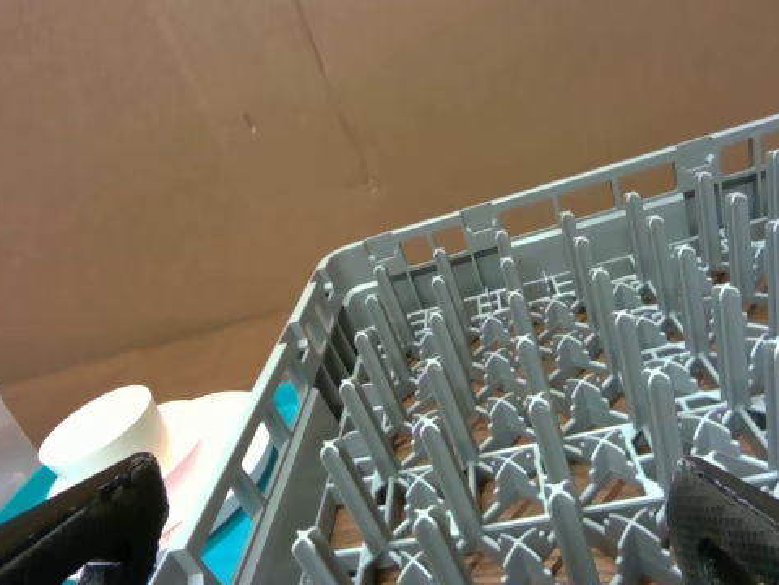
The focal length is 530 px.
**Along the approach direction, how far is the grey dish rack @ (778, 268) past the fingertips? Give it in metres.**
Estimated 0.224 metres.

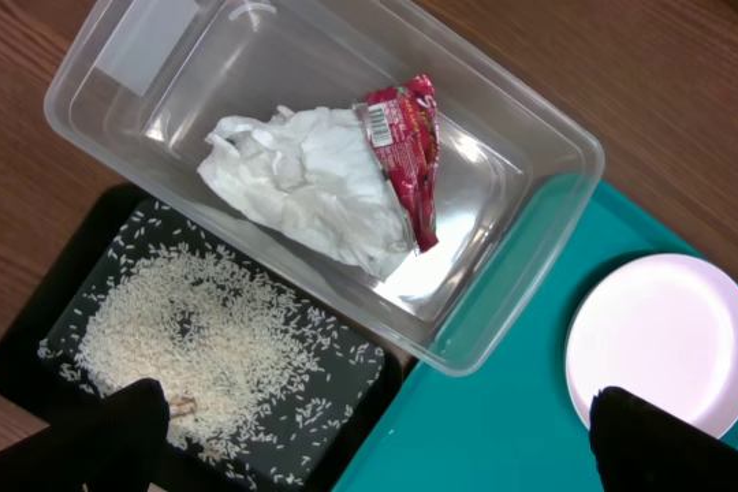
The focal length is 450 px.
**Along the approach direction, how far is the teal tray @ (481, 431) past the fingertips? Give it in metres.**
Estimated 0.216 metres.

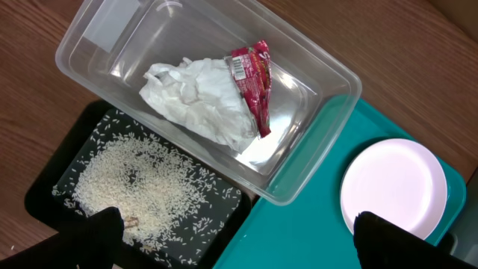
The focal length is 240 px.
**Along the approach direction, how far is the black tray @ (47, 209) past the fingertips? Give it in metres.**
Estimated 0.199 metres.

